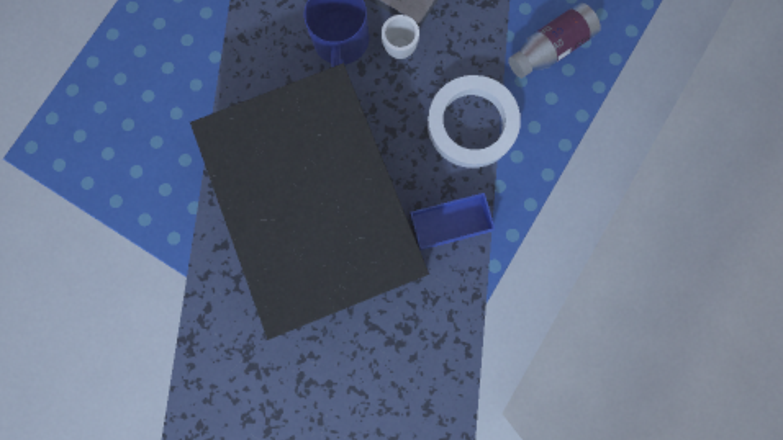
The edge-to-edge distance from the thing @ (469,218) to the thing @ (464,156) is 0.036 metres.
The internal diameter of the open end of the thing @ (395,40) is 0.036 metres.
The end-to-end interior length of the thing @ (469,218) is 0.086 metres.
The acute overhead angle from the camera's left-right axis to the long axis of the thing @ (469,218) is 15 degrees.
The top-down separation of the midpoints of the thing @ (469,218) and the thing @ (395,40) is 0.233 metres.
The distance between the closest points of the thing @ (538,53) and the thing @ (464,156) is 0.025 metres.
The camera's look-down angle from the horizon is 84 degrees.
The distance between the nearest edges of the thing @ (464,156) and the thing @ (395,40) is 0.058 metres.
